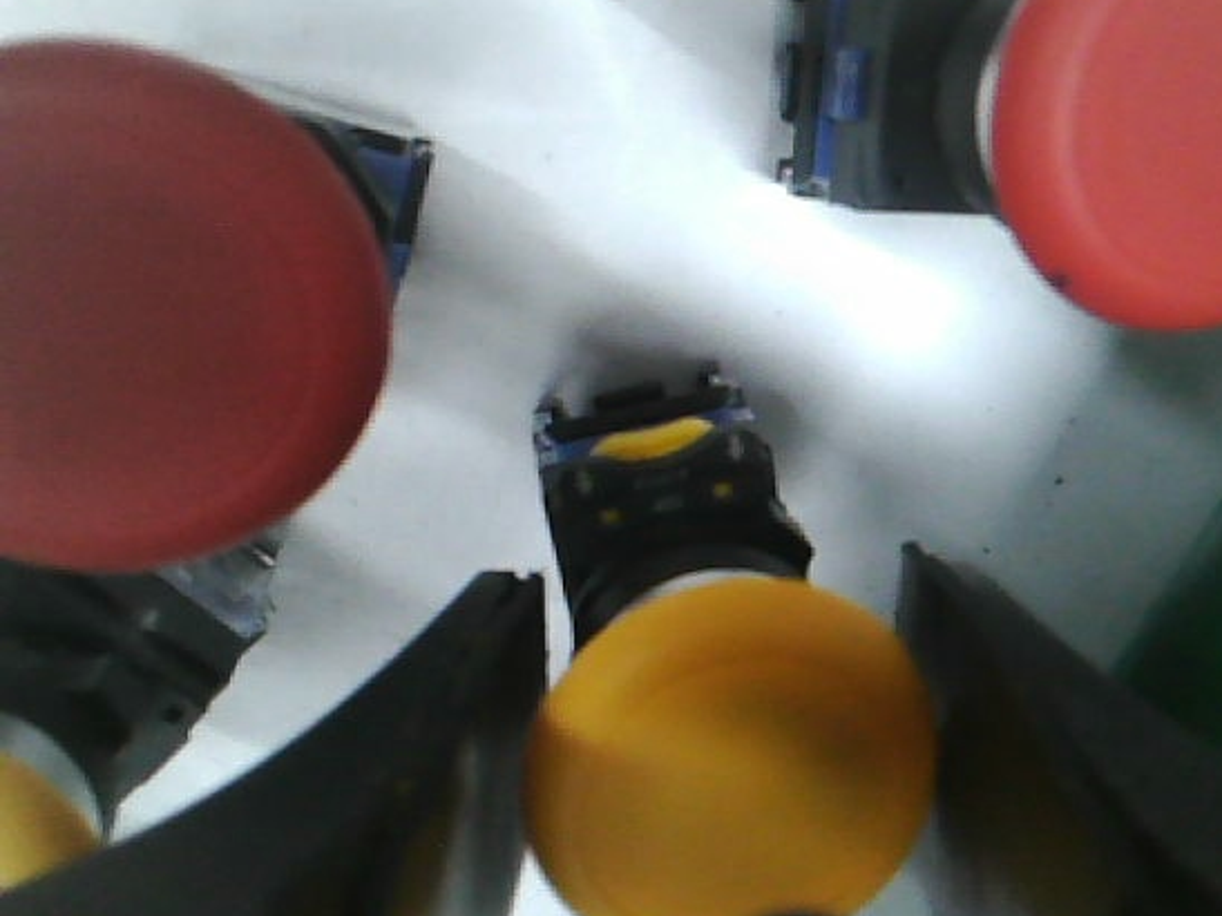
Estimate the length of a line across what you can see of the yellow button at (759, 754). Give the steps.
Actual size ≈ 3.8 cm
Edges: (530, 831), (928, 698)
Size in pixels = √((928 − 530)² + (831 − 698)²) = 420 px
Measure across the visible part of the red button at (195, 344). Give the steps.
Actual size ≈ 3.5 cm
Edges: (195, 68), (195, 555)
Size in pixels = 555 − 68 = 487 px
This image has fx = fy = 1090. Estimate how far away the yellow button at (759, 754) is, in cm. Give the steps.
Depth = focal length × actual size ÷ size in pixels = 1090 × 3.8 ÷ 420 = 9.9 cm
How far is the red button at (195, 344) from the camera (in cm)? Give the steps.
Depth = focal length × actual size ÷ size in pixels = 1090 × 3.5 ÷ 487 = 7.8 cm
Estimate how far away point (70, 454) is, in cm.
7.8
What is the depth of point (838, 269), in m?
0.168
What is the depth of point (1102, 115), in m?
0.088
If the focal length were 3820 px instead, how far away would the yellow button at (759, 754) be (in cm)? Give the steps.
Depth = focal length × actual size ÷ size in pixels = 3820 × 3.8 ÷ 420 = 34.6 cm
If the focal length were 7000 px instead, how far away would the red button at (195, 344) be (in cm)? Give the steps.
Depth = focal length × actual size ÷ size in pixels = 7000 × 3.5 ÷ 487 = 50.3 cm
